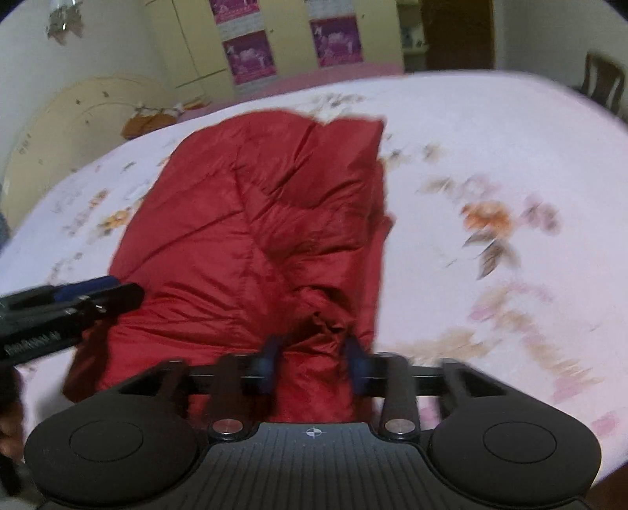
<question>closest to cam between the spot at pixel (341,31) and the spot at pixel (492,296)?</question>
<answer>spot at pixel (492,296)</answer>
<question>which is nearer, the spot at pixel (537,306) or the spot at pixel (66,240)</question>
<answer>spot at pixel (537,306)</answer>
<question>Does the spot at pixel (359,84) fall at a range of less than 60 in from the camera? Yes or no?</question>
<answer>yes</answer>
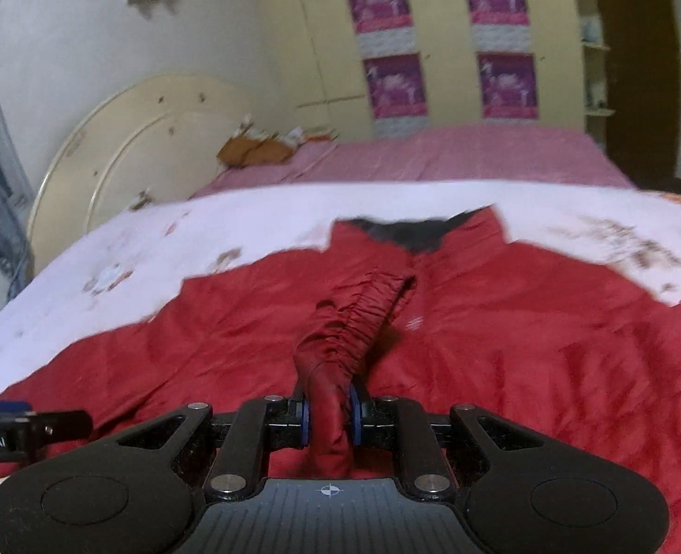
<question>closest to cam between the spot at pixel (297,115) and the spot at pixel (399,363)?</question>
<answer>spot at pixel (399,363)</answer>
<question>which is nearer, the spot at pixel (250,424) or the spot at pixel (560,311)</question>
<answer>spot at pixel (250,424)</answer>
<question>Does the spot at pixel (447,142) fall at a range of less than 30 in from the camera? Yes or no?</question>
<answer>no</answer>
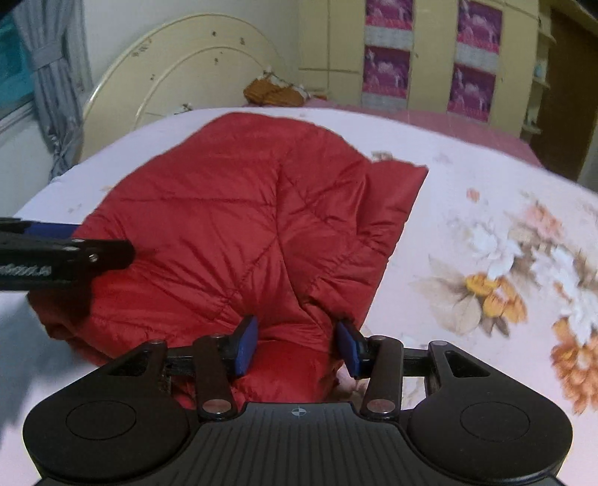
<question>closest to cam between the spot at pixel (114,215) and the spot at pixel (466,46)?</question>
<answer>spot at pixel (114,215)</answer>
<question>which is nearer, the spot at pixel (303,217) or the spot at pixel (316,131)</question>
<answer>spot at pixel (303,217)</answer>
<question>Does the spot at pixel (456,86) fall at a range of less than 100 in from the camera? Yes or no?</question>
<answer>yes</answer>
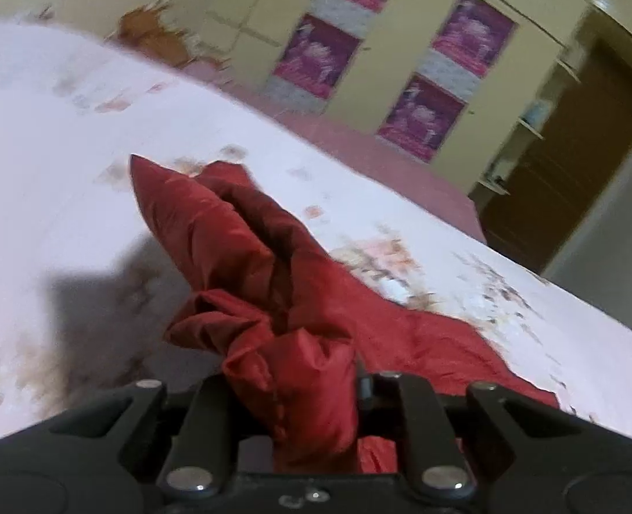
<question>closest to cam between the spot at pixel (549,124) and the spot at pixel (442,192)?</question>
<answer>spot at pixel (442,192)</answer>
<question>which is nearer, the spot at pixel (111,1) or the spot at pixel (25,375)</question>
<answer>spot at pixel (25,375)</answer>
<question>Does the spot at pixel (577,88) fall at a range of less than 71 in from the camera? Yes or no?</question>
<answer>no</answer>
